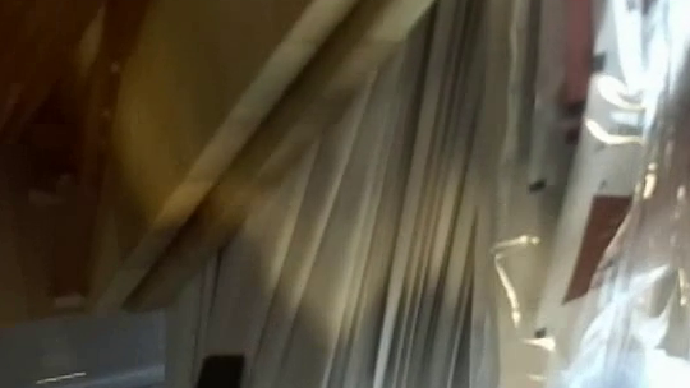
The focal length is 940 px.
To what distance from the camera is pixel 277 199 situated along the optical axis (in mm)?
187

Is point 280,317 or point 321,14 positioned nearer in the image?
point 321,14

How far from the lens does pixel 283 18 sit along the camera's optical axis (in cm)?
14.5

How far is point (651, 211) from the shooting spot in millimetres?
190

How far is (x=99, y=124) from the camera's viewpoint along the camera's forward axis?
0.20 m

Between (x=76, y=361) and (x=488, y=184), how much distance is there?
153 millimetres

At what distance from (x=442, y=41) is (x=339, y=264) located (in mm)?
48

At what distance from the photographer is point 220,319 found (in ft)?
0.71

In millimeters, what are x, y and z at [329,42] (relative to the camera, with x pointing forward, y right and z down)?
(151, -3, -24)

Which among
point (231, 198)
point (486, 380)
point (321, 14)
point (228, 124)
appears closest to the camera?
point (321, 14)

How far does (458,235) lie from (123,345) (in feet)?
0.42

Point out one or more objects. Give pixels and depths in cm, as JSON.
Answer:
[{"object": "sachet", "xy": [598, 236], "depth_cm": 17.9}]

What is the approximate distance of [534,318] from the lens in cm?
17.9

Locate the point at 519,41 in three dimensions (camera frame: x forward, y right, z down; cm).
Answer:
(15.7, 2.9, -2.5)

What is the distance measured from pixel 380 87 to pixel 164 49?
43mm

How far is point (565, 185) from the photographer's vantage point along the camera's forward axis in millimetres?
170

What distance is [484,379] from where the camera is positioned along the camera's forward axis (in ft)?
0.71

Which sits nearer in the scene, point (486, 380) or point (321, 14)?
point (321, 14)
